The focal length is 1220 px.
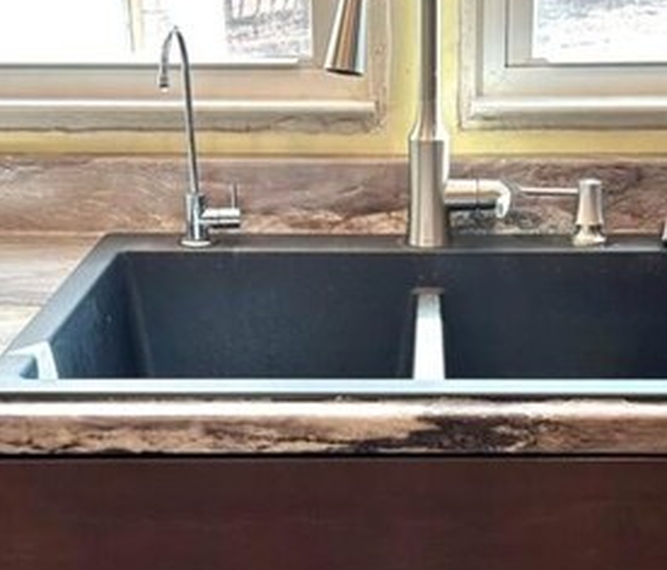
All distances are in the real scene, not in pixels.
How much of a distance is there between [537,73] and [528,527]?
770mm

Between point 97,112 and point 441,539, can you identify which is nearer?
point 441,539

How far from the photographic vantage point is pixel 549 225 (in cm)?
161

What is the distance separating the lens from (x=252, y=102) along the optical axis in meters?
1.67

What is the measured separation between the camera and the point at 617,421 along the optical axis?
3.31 ft

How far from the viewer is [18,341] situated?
1214mm

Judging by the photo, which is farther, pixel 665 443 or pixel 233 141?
pixel 233 141

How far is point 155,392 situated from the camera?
1.07m

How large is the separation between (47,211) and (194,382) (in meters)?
0.68

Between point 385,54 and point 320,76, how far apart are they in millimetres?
96

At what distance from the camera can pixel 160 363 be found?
1562 mm

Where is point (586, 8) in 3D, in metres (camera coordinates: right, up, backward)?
(0.34, 0.37, -1.63)

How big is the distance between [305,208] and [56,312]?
44cm

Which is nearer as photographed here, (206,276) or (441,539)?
(441,539)

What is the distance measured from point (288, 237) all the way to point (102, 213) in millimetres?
259

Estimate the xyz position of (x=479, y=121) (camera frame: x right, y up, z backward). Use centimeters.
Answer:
(20, 22, -164)

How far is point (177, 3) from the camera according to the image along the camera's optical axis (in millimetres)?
1693

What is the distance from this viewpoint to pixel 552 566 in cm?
106

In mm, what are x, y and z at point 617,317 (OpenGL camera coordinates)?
(358, -41, -1517)

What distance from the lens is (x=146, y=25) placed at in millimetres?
1704

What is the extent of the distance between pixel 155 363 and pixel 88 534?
0.49m
